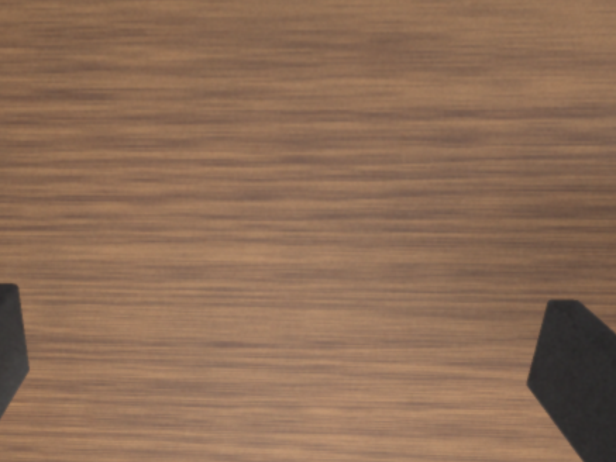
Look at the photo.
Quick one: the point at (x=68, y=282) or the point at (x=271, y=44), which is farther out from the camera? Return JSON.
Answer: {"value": "point at (x=68, y=282)"}
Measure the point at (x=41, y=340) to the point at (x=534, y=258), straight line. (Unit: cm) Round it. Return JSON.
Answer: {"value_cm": 18}
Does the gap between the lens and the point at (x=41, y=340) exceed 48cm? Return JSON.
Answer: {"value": false}
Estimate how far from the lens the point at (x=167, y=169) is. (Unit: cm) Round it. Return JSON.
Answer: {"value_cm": 18}
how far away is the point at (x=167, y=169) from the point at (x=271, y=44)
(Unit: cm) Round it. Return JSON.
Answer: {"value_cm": 5}
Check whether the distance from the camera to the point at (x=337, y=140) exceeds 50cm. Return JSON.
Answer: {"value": false}
